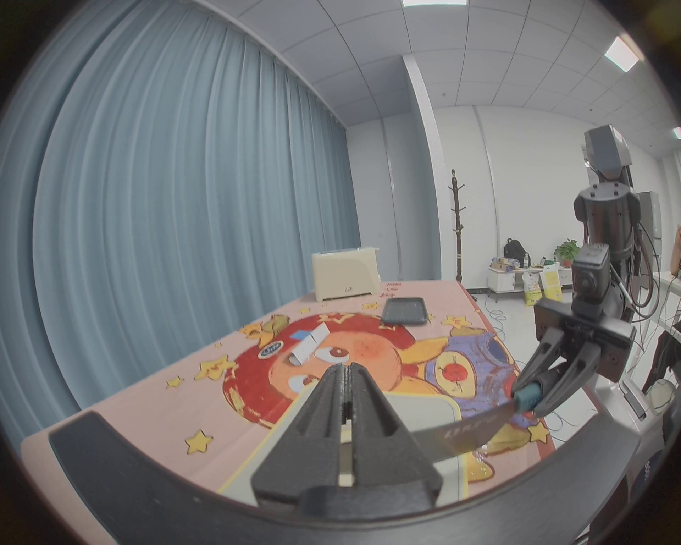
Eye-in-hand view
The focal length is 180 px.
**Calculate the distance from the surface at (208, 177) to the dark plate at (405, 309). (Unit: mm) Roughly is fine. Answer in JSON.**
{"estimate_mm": 1098}

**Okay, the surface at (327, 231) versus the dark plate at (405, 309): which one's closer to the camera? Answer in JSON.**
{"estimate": "dark plate at (405, 309)"}

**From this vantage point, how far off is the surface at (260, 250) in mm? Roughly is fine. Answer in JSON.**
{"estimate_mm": 1176}

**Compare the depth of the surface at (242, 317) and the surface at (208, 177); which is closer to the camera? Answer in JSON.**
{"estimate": "surface at (208, 177)"}

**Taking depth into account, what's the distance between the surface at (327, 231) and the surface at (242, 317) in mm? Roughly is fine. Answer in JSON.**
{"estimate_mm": 1307}

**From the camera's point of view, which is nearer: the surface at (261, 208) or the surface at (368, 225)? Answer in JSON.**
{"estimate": "surface at (261, 208)"}

